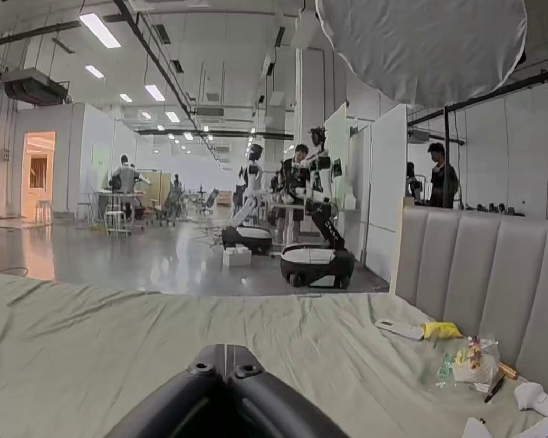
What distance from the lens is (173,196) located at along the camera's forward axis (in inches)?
260.10

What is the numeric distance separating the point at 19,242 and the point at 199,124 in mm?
5193

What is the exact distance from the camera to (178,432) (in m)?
0.061

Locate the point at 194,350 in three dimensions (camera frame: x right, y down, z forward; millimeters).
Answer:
(-178, 309, 636)

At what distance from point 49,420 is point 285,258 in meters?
2.596

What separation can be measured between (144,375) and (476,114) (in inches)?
344.76

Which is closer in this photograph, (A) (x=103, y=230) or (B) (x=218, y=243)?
(B) (x=218, y=243)

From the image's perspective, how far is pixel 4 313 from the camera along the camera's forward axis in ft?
1.916

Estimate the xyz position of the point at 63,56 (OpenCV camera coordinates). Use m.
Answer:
(-5.039, -4.122, 5.394)

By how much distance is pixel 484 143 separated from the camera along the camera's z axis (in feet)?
20.927

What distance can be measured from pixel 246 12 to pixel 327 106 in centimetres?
277.8

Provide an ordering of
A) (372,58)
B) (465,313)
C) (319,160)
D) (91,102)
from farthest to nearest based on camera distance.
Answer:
(91,102), (319,160), (372,58), (465,313)

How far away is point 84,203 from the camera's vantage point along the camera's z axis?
6049mm

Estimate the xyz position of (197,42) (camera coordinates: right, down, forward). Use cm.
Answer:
(-176.8, -441.9, 647.2)

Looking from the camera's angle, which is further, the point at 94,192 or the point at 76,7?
the point at 94,192

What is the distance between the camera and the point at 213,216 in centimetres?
684.5

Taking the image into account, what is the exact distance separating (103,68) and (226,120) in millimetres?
3632

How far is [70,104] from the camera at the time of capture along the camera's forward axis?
19.504ft

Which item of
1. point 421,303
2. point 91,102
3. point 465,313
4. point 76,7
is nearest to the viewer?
point 465,313

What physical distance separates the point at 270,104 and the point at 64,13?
17.796 feet

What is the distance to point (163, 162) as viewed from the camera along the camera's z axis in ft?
22.813

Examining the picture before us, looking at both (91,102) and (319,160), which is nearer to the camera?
(319,160)

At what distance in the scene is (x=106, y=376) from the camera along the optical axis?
18.52 inches
